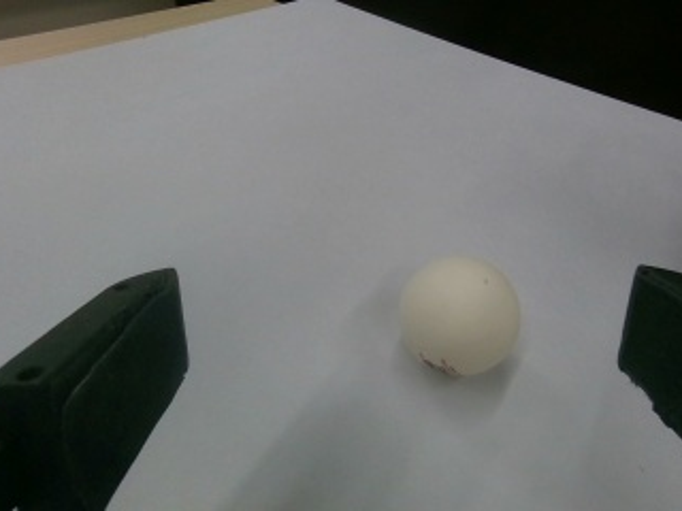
**Depth to the ball located at (459,316), please. Answer in inches. Just the number.**
5.5

**What's the straight distance from pixel (610,222) over to the ball located at (459,316) (inches)? Just the number.**
5.9

**What's the distance to pixel (610,222) from the camera position (inches)? Just the number.**
9.3

